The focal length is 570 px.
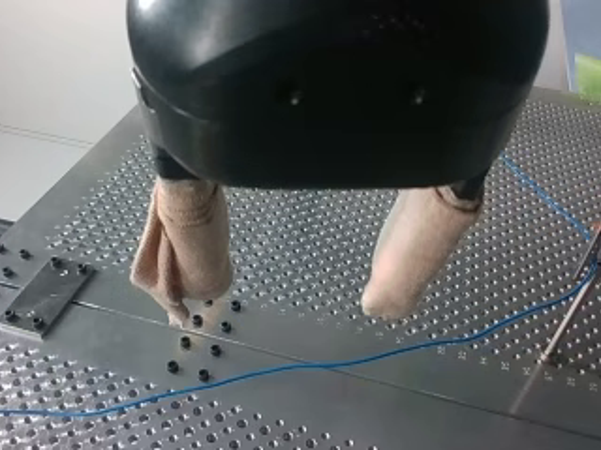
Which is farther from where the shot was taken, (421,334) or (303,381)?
(421,334)

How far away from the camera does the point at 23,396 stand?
477mm

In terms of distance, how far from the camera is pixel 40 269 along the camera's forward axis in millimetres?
594

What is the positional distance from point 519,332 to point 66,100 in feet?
5.534

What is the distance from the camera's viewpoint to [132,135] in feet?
2.693

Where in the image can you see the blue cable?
(320, 366)

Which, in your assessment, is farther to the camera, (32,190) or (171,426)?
(32,190)

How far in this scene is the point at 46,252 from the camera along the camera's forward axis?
2.026 ft

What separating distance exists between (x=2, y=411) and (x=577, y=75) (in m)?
1.062

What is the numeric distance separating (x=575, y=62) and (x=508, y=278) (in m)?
0.625

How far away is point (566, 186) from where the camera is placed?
808mm

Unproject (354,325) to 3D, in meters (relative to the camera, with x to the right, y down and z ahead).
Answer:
(0.054, 0.102, 0.580)

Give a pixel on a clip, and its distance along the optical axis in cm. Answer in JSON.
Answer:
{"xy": [573, 310], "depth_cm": 52.7}

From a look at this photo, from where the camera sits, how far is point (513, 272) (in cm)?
66.2

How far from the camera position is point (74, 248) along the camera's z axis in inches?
24.71

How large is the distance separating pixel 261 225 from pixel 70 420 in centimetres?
31.4

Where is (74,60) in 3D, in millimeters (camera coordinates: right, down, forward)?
(-700, -508, 1756)

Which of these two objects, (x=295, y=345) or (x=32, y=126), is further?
(x=32, y=126)

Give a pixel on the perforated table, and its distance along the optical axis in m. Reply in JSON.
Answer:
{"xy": [357, 233], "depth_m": 0.696}

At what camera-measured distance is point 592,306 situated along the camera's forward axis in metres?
0.630
